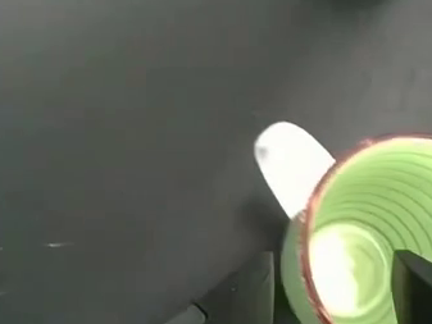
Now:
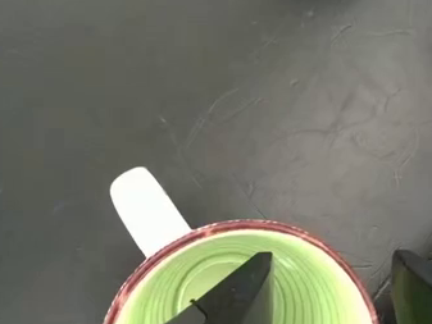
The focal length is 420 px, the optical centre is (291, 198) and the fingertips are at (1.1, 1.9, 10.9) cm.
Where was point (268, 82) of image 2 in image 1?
[336, 73]
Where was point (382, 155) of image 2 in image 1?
out of view
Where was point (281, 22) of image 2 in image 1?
[327, 21]
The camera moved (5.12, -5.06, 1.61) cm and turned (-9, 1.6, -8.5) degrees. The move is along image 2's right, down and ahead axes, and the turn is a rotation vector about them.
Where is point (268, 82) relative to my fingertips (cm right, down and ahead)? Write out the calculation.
Same point in image 1: (336, 73)
Lens distortion: small
Without the rotation = (336, 73) rotated by (9, -1.6, 8.5) degrees = (351, 6)
Shift in x = 351 - 268 = 83 px
Pixels from centre = 351 - 291 = 60 px
Depth = (focal length * move right - pixels from centre * move ahead) / shift = (420 * 5.12 - 60 * 1.61) / 83 = (2150.4 - 96.6) / 83 = 2053.8 / 83 = 24.7 cm
Right of the camera = (x - centre x) * depth / focal length = (268 - 291) * 24.7 / 420 = -1.4 cm
Down from the camera = (y - centre y) * depth / focal length = (82 - 198) * 24.7 / 420 = -6.8 cm
Offset = (right, down, depth) - fingertips = (-1.4, -6.8, 24.7) - (1.1, 1.9, 10.9) = (-2.5, -8.7, 13.8) cm
Would the fingertips close on that exact spot? no
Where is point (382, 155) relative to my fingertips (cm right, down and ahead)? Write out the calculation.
Same point in image 1: out of view, so can't triangulate
Depth ~ 25.6 cm
Right of the camera = (x - centre x) * depth / focal length = (382 - 291) * 25.6 / 420 = 5.5 cm
Down from the camera = (y - centre y) * depth / focal length = (155 - 198) * 25.6 / 420 = -2.6 cm
Offset = (right, down, depth) - fingertips = (5.5, -2.6, 25.6) - (1.1, 1.9, 10.9) = (4.4, -4.5, 14.7) cm
Would the fingertips close on that exact spot? no
